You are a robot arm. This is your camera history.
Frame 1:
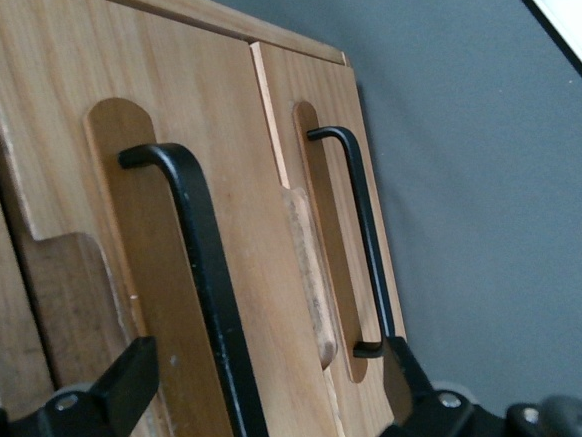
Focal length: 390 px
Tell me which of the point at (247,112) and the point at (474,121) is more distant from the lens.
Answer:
The point at (474,121).
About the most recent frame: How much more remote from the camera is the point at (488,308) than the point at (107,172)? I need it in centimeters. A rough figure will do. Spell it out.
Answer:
Twenty-two centimetres.
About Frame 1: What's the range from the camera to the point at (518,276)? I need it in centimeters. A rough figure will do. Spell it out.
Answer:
Thirty-four centimetres.
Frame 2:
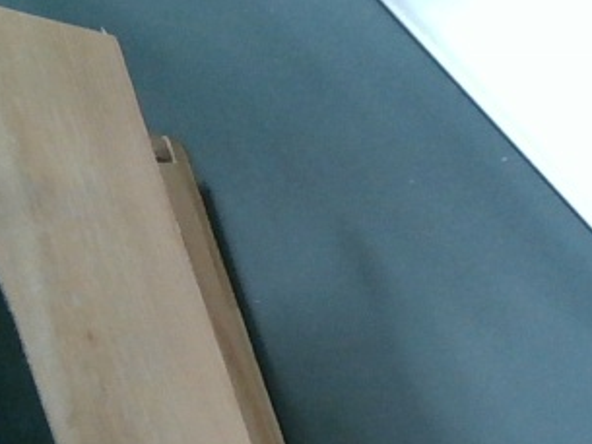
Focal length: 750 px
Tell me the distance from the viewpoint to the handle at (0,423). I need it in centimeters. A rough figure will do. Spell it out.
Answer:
Eleven centimetres.
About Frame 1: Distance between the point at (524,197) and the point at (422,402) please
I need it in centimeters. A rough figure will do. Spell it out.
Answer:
Twenty-nine centimetres.
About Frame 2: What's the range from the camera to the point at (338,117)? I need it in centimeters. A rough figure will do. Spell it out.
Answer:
Thirty-nine centimetres.
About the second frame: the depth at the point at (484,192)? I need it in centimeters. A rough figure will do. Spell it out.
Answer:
Thirty-five centimetres.
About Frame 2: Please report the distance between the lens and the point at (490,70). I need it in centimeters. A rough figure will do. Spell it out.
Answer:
Thirty-five centimetres.
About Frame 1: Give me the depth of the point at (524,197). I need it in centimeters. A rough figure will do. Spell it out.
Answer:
Thirty-two centimetres.
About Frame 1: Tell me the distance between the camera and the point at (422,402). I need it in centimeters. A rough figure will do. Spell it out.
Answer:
Ten centimetres.
